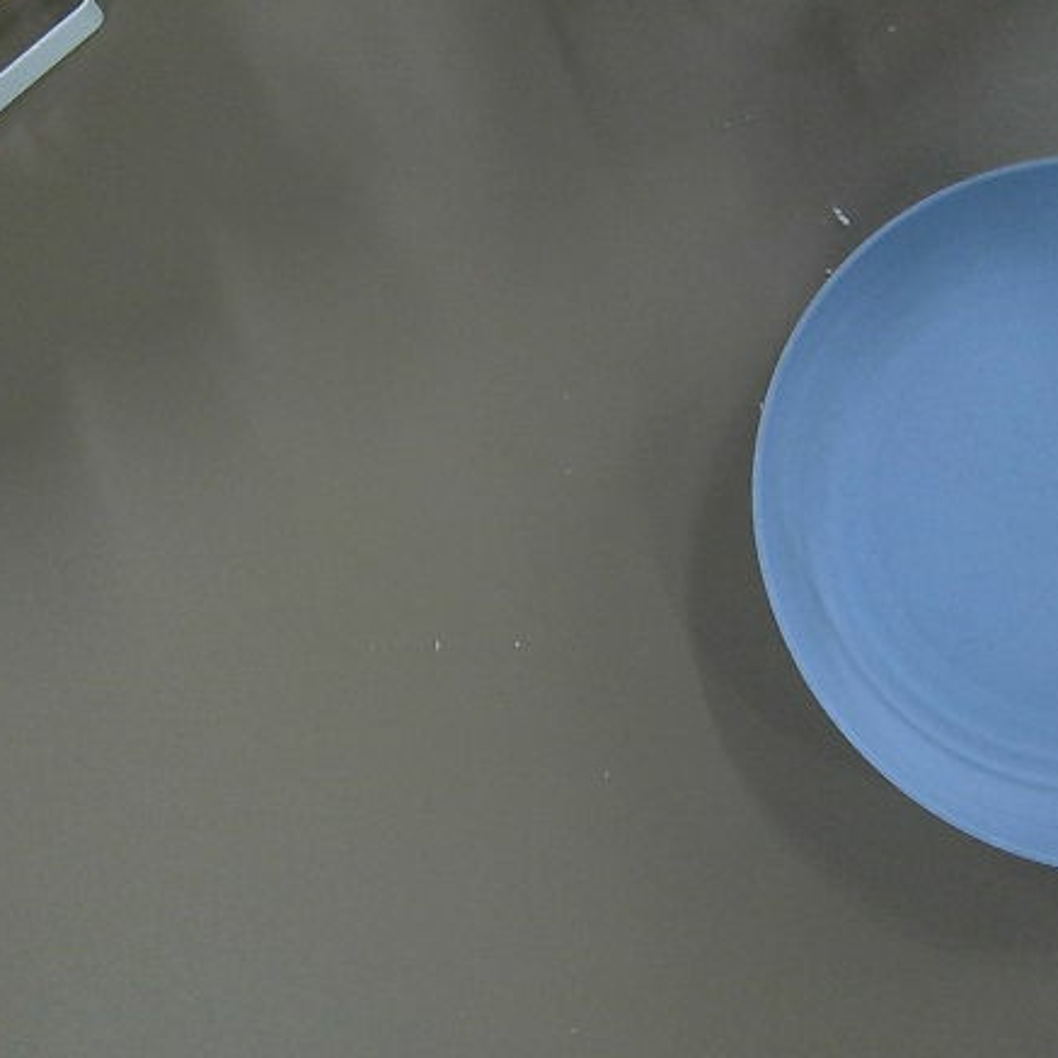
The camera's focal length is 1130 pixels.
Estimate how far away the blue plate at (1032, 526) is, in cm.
35.8
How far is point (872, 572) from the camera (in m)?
0.374
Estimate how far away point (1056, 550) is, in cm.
37.3
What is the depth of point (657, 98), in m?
0.400
